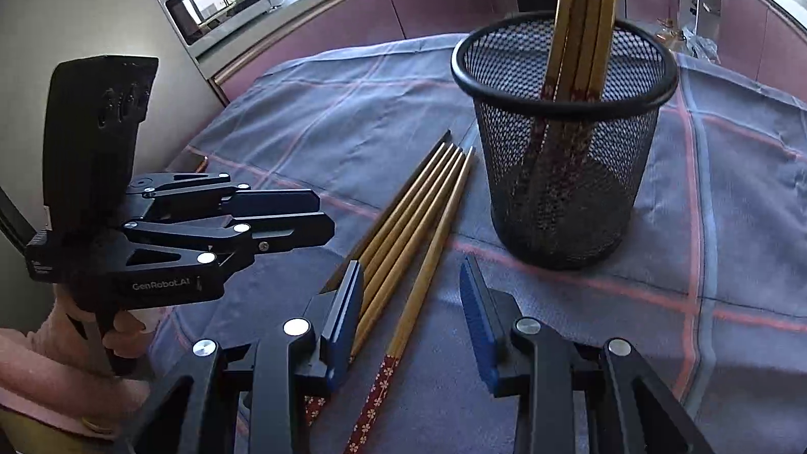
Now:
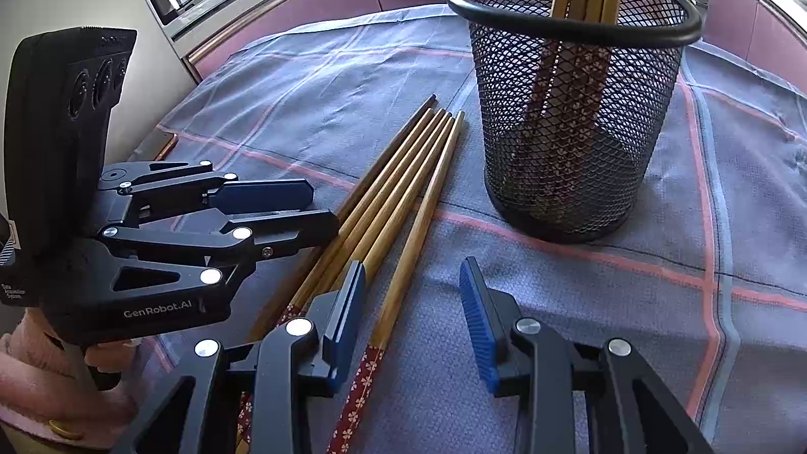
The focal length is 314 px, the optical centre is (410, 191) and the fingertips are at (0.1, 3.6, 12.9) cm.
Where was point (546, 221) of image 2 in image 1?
[542, 251]
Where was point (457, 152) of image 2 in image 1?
[467, 186]
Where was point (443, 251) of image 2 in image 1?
[453, 276]
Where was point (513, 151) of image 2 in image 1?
[513, 190]
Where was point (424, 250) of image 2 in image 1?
[436, 275]
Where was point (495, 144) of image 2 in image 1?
[497, 184]
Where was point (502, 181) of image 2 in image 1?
[505, 214]
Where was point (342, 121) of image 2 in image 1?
[365, 153]
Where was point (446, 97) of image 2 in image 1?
[460, 132]
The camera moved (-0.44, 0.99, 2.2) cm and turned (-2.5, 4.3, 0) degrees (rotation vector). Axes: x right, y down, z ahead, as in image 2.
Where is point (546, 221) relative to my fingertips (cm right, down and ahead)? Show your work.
Same point in image 1: (542, 251)
Lens distortion: small
Corrected for the turn = (542, 251) rotated by (2.5, -4.3, 0) degrees = (514, 235)
Shift in x = 514 - 546 = -32 px
Pixels from centre = 514 - 410 = 104 px
Depth = (focal length * move right - pixels from centre * move ahead) / shift = (314 * (-0.44) - 104 * 2.2) / (-32) = (-138.16 - 228.8) / (-32) = -366.96 / (-32) = 11.5 cm
Right of the camera ≈ 5.4 cm
Down from the camera ≈ 1.2 cm
Offset = (right, down, depth) - fingertips = (5.4, 1.2, 11.5) - (0.1, 3.6, 12.9) = (5.3, -2.4, -1.4) cm
Between the fingers? no
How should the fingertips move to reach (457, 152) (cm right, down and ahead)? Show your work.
Same point in image 1: (467, 186)
Lens distortion: small
Corrected for the turn = (467, 186) rotated by (2.5, -4.3, 0) degrees = (443, 172)
Shift in y = 172 - 152 = 20 px
Pixels from centre = 172 - 191 = -19 px
Depth = (focal length * move down - pixels from centre * move ahead) / shift = (314 * 0.99 - (-19) * 2.2) / 20 = (310.86 - (-41.8)) / 20 = 352.66 / 20 = 17.6 cm
Right of the camera = (x - centre x) * depth / focal length = (457 - 410) * 17.6 / 314 = 2.6 cm
Down from the camera = (y - centre y) * depth / focal length = (152 - 191) * 17.6 / 314 = -2.2 cm
Offset = (right, down, depth) - fingertips = (2.6, -2.2, 17.6) - (0.1, 3.6, 12.9) = (2.5, -5.8, 4.7) cm
Between the fingers? no
